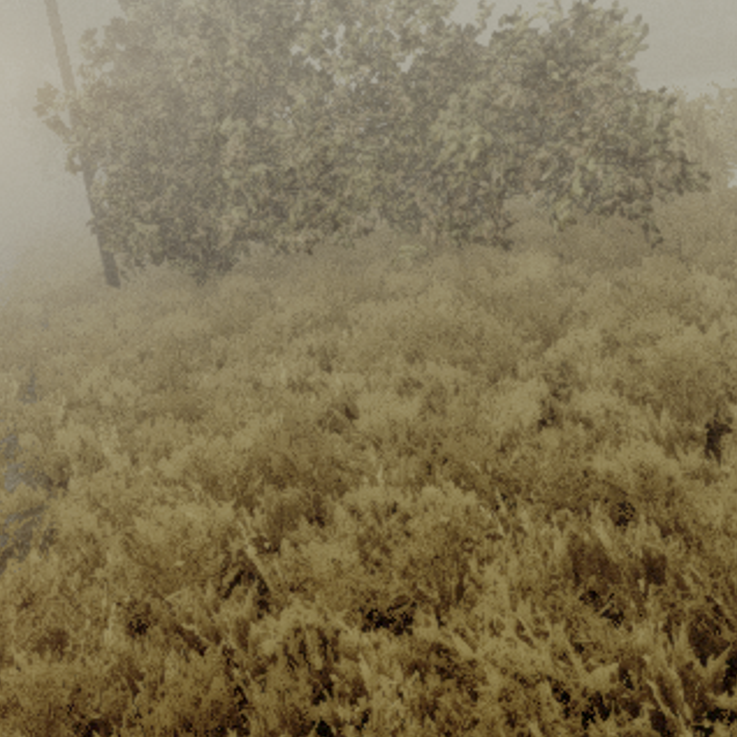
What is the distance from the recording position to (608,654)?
3669 mm

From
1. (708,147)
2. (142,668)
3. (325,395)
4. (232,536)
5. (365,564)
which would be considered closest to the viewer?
(142,668)

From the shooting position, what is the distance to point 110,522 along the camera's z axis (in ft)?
17.0

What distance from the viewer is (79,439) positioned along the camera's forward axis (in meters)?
7.37

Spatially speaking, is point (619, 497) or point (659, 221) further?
point (659, 221)

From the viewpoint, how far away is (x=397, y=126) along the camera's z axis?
416 inches

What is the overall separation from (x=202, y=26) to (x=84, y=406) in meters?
6.90

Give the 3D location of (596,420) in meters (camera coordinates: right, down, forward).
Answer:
(1.51, 0.30, 5.44)

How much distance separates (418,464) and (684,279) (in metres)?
3.90

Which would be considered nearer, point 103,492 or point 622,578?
point 622,578

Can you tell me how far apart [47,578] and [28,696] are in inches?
49.6

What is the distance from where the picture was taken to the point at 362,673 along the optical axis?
12.0 ft

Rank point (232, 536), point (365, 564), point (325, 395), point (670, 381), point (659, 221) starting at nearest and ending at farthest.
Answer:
1. point (365, 564)
2. point (232, 536)
3. point (670, 381)
4. point (325, 395)
5. point (659, 221)

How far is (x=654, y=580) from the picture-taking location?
14.6 feet

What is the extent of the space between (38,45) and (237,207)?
32684 millimetres

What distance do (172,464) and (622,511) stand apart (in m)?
3.24

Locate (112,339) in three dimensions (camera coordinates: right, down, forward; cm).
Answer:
(-366, -43, 1025)

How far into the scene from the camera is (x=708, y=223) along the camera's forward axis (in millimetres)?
9137

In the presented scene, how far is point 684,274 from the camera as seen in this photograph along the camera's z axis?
778cm

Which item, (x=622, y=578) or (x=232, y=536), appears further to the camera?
(x=232, y=536)

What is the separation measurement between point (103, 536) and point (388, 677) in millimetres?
2888

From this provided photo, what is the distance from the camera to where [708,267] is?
828 cm

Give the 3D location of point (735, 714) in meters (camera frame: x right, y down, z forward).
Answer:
(1.51, 1.41, 3.70)
